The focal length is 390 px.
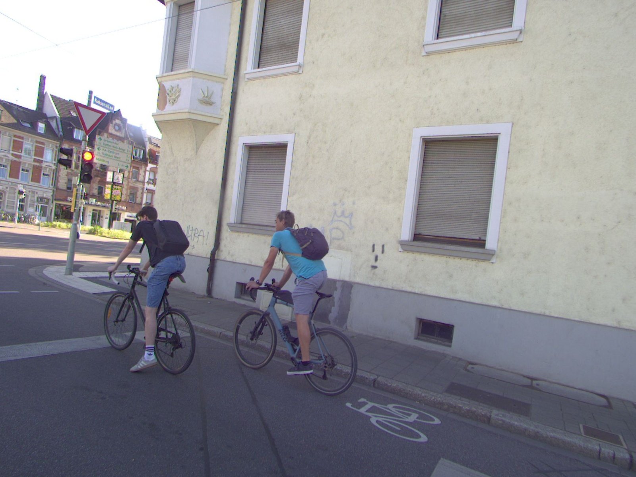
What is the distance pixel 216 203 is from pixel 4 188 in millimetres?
54489

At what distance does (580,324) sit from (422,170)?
3.25m

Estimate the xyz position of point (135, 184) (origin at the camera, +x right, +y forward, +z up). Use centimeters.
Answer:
(-3017, 6422, 860)

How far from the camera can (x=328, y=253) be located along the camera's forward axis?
170 inches

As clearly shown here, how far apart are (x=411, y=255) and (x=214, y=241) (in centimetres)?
464

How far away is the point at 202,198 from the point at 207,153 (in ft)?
3.37

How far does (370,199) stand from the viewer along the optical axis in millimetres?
7249

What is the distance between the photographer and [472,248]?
6428 mm

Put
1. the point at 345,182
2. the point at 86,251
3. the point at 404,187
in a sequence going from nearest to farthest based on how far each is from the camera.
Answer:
the point at 404,187 < the point at 345,182 < the point at 86,251

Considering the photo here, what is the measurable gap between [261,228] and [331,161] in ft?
6.54

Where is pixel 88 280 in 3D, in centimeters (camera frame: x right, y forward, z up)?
(-568, 949, -99)

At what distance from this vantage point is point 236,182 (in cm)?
886

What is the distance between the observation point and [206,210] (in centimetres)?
930

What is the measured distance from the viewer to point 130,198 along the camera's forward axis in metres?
64.5

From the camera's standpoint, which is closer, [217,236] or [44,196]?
[217,236]

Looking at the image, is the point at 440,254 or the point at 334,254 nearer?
the point at 334,254

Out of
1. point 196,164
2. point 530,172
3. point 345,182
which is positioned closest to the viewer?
point 530,172

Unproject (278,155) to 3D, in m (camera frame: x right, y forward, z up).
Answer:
(-0.86, 8.54, 1.74)

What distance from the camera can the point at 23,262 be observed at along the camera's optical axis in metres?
11.4

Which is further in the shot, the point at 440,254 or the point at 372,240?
the point at 372,240

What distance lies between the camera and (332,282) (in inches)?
175

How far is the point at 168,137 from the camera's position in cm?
990

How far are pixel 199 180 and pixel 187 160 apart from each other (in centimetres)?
74
